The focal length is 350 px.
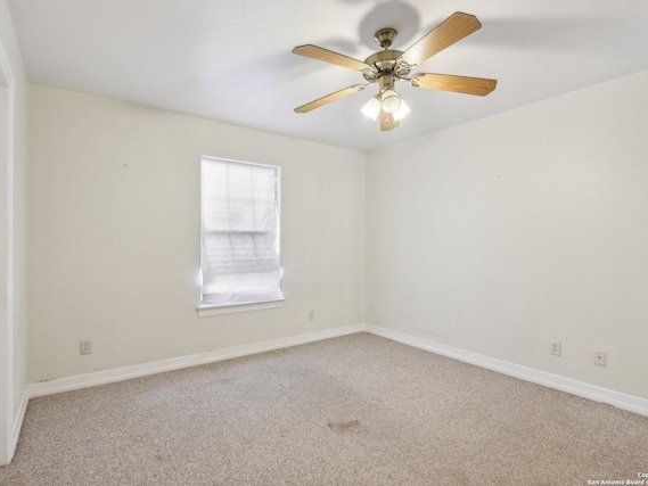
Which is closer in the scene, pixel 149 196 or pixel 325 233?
pixel 149 196

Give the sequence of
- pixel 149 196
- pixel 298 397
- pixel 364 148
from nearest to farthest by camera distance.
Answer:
pixel 298 397 < pixel 149 196 < pixel 364 148

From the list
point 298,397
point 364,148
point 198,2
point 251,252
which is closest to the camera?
point 198,2

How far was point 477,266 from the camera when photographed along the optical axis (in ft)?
11.5

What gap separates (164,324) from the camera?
129 inches

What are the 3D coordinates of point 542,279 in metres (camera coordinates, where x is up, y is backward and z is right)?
(-0.32, -3.04, 1.90)

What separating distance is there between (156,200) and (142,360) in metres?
1.47

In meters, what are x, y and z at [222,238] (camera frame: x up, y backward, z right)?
(0.05, -3.64, -1.07)

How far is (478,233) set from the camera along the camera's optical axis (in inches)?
138

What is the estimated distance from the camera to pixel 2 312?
1.87m

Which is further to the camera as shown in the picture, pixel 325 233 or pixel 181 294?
pixel 325 233

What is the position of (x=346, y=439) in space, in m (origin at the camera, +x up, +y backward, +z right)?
(-1.21, -2.13, 0.14)

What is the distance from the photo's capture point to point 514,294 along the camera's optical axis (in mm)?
3225

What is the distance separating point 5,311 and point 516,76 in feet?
11.9

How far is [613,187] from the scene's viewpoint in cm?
266

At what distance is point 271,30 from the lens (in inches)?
78.7

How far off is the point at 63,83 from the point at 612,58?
3.97 meters

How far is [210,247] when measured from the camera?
3568mm

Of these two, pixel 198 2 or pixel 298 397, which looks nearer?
pixel 198 2

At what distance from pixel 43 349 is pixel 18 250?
37.6 inches

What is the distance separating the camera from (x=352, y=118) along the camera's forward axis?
3431 mm

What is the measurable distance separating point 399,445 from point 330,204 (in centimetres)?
297

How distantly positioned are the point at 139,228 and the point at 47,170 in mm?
795
